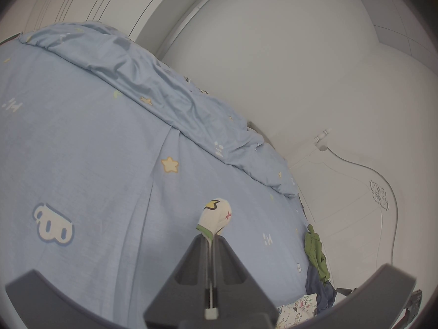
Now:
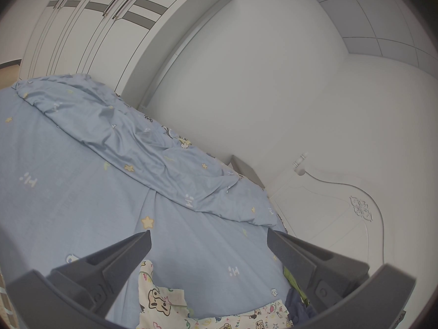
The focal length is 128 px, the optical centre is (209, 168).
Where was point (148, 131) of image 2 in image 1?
[169, 70]
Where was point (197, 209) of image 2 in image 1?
[227, 160]
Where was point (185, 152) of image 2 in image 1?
[210, 99]
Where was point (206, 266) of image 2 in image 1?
[243, 230]
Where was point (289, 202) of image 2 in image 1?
[306, 177]
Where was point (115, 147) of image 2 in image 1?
[130, 75]
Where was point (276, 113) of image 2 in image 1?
[302, 83]
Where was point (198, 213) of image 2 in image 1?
[227, 165]
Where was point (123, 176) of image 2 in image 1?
[138, 107]
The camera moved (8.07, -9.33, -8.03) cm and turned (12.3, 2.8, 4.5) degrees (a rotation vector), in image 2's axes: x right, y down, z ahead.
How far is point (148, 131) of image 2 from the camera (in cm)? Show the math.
In image 1: (169, 70)
Lens distortion: too large to triangulate
Depth by eye ≈ 53.9 cm
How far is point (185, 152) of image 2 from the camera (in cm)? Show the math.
In image 1: (210, 99)
Lens distortion: too large to triangulate
Depth by eye ≈ 61.3 cm
